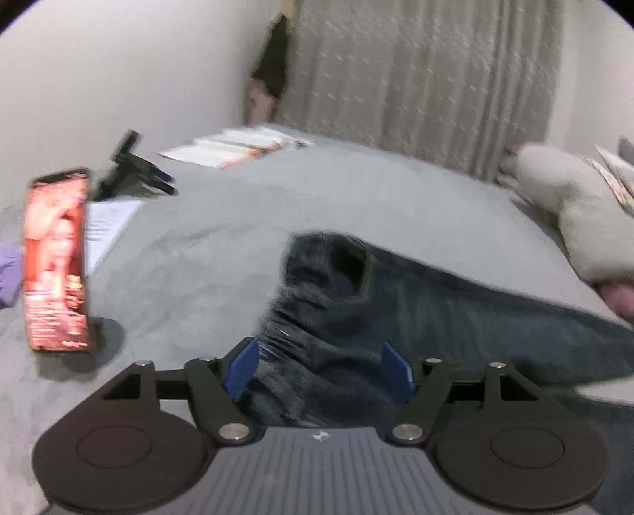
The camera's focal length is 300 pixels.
(1) Measure how much further back the surface at x=229, y=200 is relative to the surface at x=533, y=353. (in metres) Answer in JSON.
Solution: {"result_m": 0.269}
(2) Estimate the distance from the camera to the surface at x=190, y=47. (in metres) Answer in JSON.
Solution: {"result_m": 1.328}
(3) Work out which of the surface at x=190, y=64 and the surface at x=342, y=359 is closer to the camera. Answer in JSON.
Solution: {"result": "surface at x=342, y=359"}
(4) Let me know the depth of the surface at x=423, y=285. (in metres) Answer in JSON.
Solution: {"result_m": 0.363}
(5) The surface at x=302, y=245: less than 0.18 m from camera? Answer in JSON.
Solution: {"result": false}
(6) Q: distance between the surface at x=533, y=353 and the surface at x=423, y=285 (metres)? Answer in JSON.
Solution: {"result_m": 0.182}
